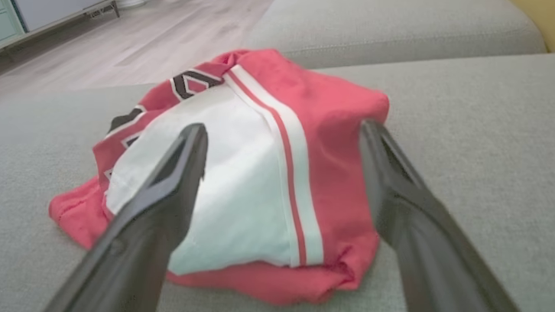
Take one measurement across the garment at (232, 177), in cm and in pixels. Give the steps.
Real span ≈ 15.6 cm
Endpoints: (190, 284), (281, 55)
Span in pixels = sqrt((281 - 190)^2 + (284 - 55)^2) = 246 px
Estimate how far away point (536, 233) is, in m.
0.20
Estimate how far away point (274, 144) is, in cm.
20.3
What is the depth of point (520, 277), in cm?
18.5
